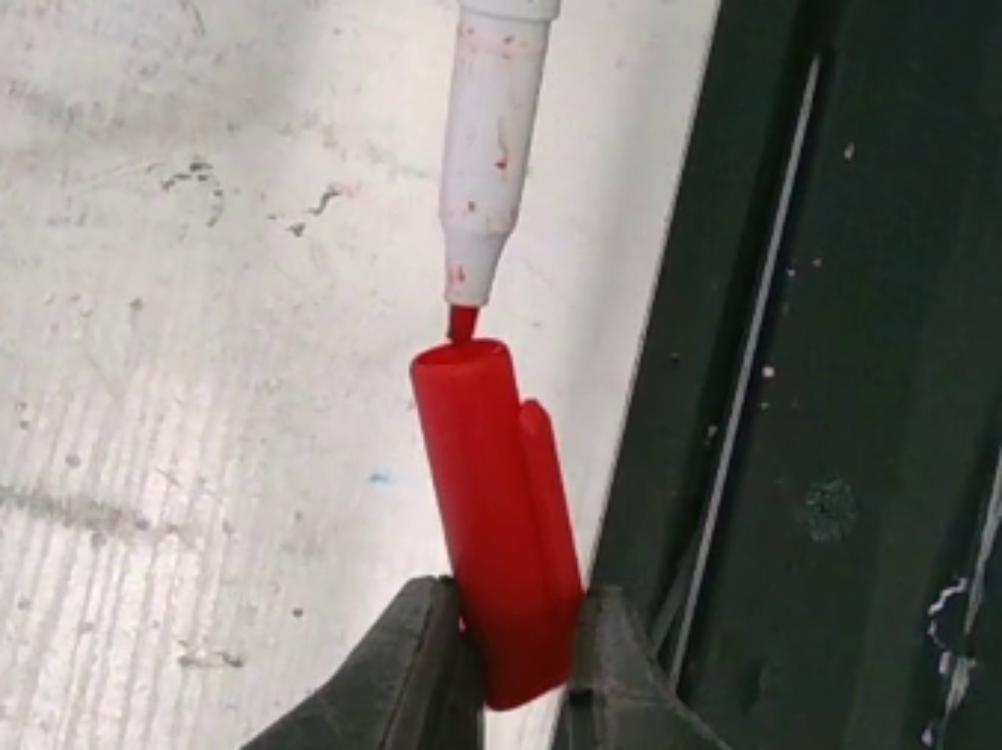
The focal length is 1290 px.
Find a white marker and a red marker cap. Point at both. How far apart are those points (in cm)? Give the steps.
White marker: at (484, 191), depth ≈ 12.5 cm
Red marker cap: at (493, 443), depth ≈ 13.4 cm
Offset in the image plane ≈ 2.4 cm
Depth offset = 13.4 − 12.5 = 0.9 cm
Total distance = √(offset in the image plane² + depth offset²) = √(2.4² + 0.9²) = 2.6 cm
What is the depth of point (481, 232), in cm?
12.7
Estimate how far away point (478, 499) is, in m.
0.135
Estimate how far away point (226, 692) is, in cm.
27.9
